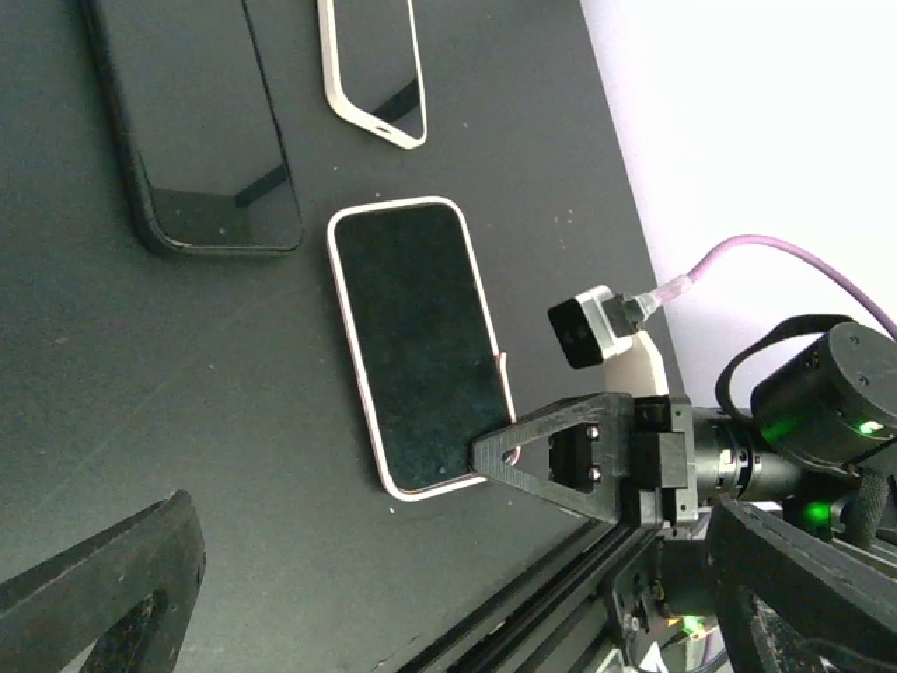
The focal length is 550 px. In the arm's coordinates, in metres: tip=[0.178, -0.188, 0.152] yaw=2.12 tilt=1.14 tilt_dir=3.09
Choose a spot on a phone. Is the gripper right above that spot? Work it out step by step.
Phone: pixel (182, 77)
Spot straight below the gripper: (116, 546)
Offset right in the image ≈ -0.022 m (measured in the arm's xy plane; from this camera angle, the point appears right of the landing spot)
Offset up in the image ≈ 0.184 m
Image right, in the arm's axes = (cos(yaw), sin(yaw)) = (cos(2.12), sin(2.12)) = (-0.522, 0.853)
Image up, in the arm's axes = (-sin(yaw), cos(yaw)) = (-0.853, -0.522)
Move = offset right × image right + offset up × image up = -0.022 × (-0.522, 0.853) + 0.184 × (-0.853, -0.522) = (-0.145, -0.115) m
Target = tip + move = (0.178, -0.188) + (-0.145, -0.115) = (0.033, -0.303) m
Distance to move = √((-0.145)² + (-0.115)²) = 0.185 m
Lined up (within 0.02 m)? 0.185 ≥ 0.02, so no
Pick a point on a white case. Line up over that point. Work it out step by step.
White case: pixel (341, 281)
Spot straight below the gripper: (116, 546)
Offset right in the image ≈ 0.072 m
Offset up in the image ≈ 0.127 m
Image right, in the arm's axes = (cos(yaw), sin(yaw)) = (cos(2.12), sin(2.12)) = (-0.522, 0.853)
Image up, in the arm's axes = (-sin(yaw), cos(yaw)) = (-0.853, -0.522)
Move = offset right × image right + offset up × image up = 0.072 × (-0.522, 0.853) + 0.127 × (-0.853, -0.522) = (-0.146, -0.005) m
Target = tip + move = (0.178, -0.188) + (-0.146, -0.005) = (0.032, -0.193) m
Distance to move = √((-0.146)² + (-0.005)²) = 0.146 m
Lined up before moving (within 0.02 m)? 0.146 ≥ 0.02, so no
